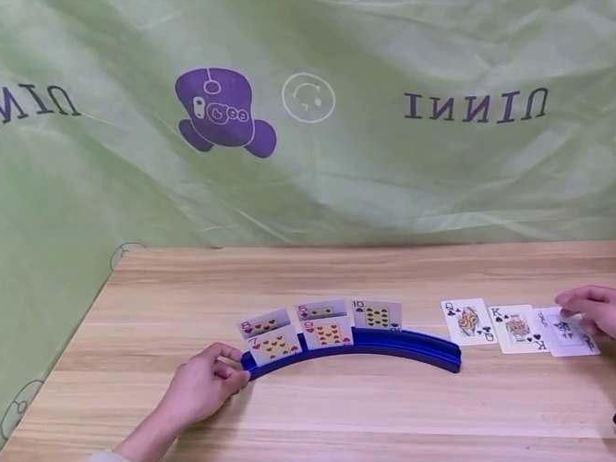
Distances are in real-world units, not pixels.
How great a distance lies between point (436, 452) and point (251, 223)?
1.572 ft

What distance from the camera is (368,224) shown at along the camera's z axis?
70.3 cm

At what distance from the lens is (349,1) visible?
469 mm

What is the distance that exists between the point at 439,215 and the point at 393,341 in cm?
24.6

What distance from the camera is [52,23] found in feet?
1.84

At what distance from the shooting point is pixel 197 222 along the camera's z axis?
771mm

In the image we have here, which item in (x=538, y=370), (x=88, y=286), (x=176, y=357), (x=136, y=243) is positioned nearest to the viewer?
(x=538, y=370)

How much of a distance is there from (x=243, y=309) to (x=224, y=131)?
0.30m

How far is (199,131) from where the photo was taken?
0.62 metres

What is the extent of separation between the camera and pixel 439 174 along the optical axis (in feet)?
2.08

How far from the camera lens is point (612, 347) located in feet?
1.71

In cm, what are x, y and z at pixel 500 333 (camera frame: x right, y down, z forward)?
(27.4, 16.0, 57.9)

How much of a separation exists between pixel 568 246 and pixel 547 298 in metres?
0.13

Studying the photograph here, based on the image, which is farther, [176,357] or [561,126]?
[176,357]

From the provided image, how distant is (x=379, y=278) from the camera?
27.43 inches

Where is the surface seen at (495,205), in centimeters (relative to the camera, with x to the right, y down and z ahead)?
(29.7, -4.5, 66.0)

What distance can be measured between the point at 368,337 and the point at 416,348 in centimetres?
6.7

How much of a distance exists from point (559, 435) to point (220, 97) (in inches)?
24.34

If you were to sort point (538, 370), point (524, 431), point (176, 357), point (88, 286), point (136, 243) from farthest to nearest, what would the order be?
point (136, 243) → point (88, 286) → point (176, 357) → point (538, 370) → point (524, 431)

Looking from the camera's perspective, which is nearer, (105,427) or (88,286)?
(105,427)

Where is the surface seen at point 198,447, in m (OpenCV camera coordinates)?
(-0.135, 0.296, 0.523)

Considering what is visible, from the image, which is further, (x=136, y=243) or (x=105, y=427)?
(x=136, y=243)

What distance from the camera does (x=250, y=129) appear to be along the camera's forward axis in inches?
23.94
